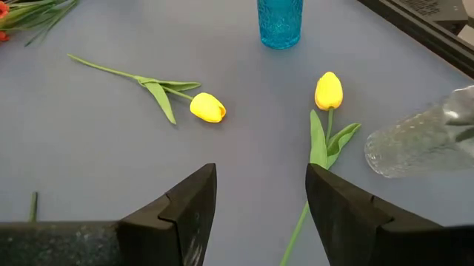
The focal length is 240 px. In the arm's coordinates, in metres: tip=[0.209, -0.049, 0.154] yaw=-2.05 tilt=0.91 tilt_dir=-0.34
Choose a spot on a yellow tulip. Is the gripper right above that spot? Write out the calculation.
Yellow tulip: at (329, 91)
Spot straight below the gripper: (277, 232)
Error right in the picture: about 0.076 m
Error up in the picture: about 0.155 m
Picture right, in the arm's axes = (cos(yaw), sin(yaw)) = (cos(-2.05), sin(-2.05)) = (-0.461, -0.887)
Picture up, in the arm's axes = (-sin(yaw), cos(yaw)) = (0.887, -0.461)
Move = error right * picture right + error up * picture up = 0.076 * (-0.461, -0.887) + 0.155 * (0.887, -0.461) = (0.102, -0.139) m
New position = tip + move = (0.209, -0.049) + (0.102, -0.139) = (0.311, -0.188) m
Length of the move = sqrt(0.102^2 + (-0.139)^2) = 0.172 m
Lined up (within 0.02 m)? 0.172 >= 0.02, so no
